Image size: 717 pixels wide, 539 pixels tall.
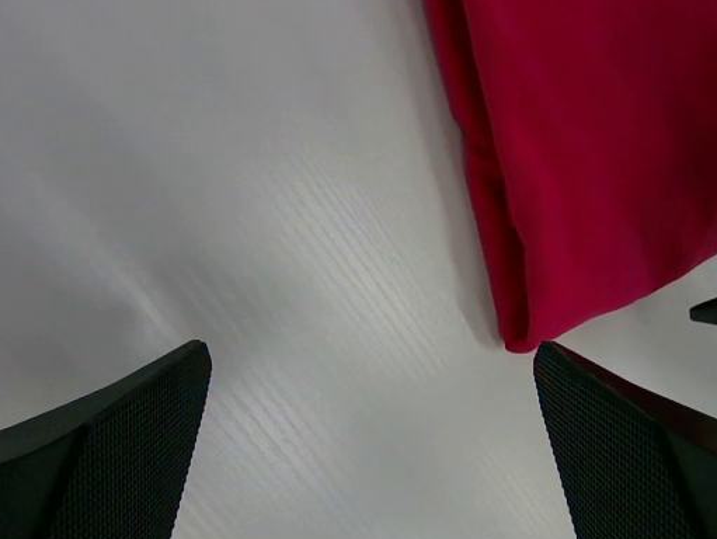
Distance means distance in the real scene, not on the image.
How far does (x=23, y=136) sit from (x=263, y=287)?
0.099m

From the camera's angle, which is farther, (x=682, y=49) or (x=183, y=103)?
(x=682, y=49)

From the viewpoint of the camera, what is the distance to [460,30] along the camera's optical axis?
0.262m

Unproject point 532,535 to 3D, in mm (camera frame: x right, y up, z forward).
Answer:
(100, -152, 304)

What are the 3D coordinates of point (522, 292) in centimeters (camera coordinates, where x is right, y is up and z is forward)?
(8.4, -1.2, 27.9)

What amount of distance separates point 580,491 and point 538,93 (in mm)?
192

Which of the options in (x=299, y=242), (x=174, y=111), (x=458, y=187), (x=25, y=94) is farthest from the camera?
(x=458, y=187)

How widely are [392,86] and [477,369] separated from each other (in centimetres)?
14.8

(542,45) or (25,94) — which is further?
(542,45)

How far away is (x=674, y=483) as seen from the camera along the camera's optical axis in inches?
3.14

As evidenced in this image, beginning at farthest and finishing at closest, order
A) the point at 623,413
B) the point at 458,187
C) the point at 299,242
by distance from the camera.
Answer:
the point at 458,187, the point at 299,242, the point at 623,413

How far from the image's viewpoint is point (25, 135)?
194mm

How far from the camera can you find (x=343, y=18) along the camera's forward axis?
24.8cm

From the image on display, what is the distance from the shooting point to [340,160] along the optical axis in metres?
0.247

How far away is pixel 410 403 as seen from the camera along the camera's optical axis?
0.870 feet

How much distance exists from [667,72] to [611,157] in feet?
0.186

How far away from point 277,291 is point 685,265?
23.5 centimetres

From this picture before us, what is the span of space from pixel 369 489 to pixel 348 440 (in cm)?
2.8

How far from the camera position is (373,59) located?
0.835ft

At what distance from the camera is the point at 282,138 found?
0.772 feet

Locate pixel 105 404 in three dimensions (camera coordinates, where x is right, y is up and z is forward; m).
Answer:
(-0.046, -0.025, 0.101)

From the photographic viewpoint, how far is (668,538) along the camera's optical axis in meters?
0.081

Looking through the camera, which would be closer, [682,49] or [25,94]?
[25,94]
